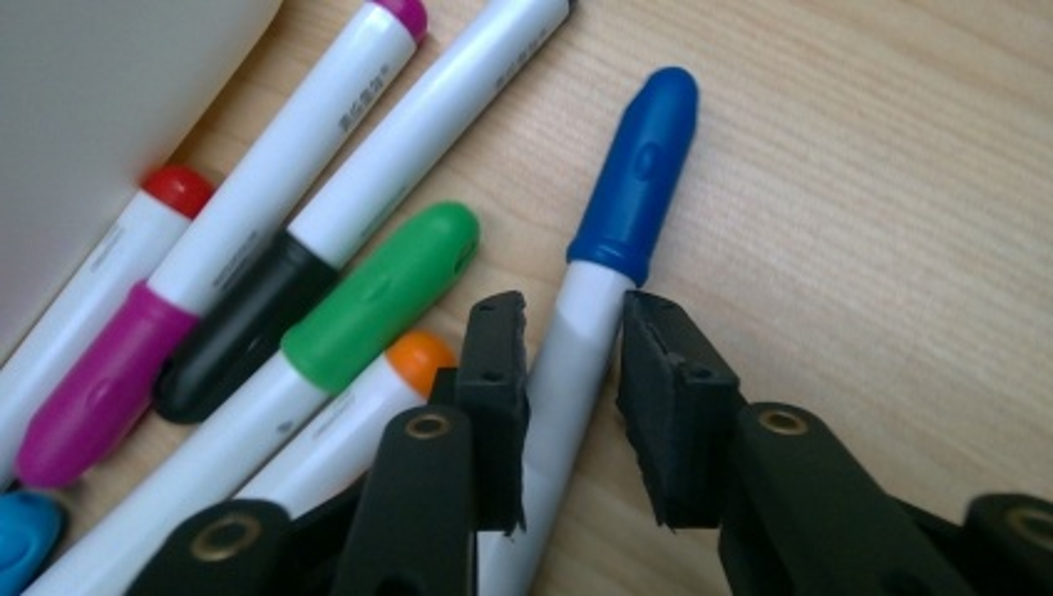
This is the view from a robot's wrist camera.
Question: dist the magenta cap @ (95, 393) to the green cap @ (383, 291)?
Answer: Roughly 64 millimetres

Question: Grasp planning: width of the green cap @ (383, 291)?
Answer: Roughly 16 millimetres

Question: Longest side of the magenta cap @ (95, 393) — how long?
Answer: Roughly 46 millimetres

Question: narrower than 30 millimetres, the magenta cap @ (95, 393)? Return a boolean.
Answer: True

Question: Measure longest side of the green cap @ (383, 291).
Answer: Roughly 46 millimetres

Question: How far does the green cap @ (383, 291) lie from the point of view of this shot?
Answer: Roughly 108 millimetres

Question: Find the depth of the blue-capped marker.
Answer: Roughly 111 millimetres

